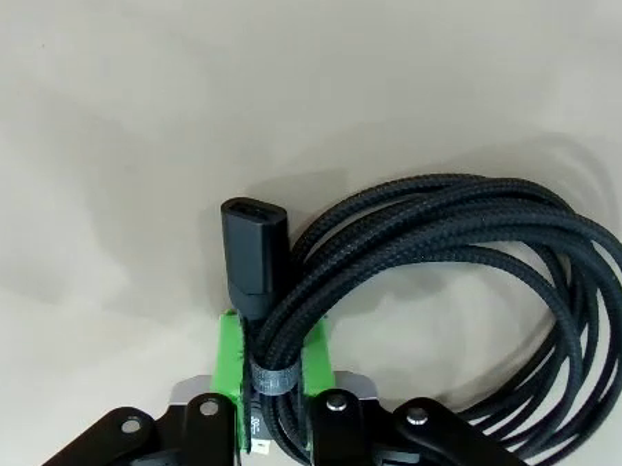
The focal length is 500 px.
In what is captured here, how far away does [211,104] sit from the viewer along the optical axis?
120 mm

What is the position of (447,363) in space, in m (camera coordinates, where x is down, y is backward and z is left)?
(0.046, -0.170, -0.049)

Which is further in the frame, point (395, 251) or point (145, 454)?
point (395, 251)

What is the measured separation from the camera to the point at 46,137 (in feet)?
0.391

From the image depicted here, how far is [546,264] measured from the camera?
139 mm

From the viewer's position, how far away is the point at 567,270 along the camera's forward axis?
0.142 m

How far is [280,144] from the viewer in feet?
0.415

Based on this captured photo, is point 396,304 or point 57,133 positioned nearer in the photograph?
point 57,133

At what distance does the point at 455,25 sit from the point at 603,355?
0.142 metres

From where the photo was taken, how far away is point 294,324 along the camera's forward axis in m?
0.131

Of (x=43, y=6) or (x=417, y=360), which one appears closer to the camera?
(x=43, y=6)

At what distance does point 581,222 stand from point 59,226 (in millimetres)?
145

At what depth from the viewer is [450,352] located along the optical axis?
0.550ft

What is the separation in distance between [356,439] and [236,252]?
0.057 meters

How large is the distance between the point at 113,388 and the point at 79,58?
115 millimetres

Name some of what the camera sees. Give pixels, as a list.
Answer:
- coil (497, 272)

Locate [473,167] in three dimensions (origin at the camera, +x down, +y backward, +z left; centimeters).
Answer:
(-1.8, -13.4, -4.6)

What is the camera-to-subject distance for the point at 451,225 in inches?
4.71
